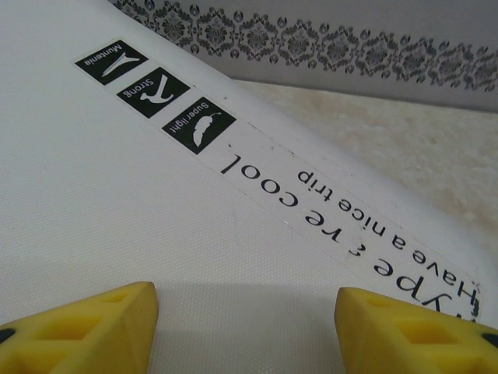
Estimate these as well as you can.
Is the fingertip distance to the shell near (117, 194) shorter than 20cm?
a. Yes
b. No
a. Yes
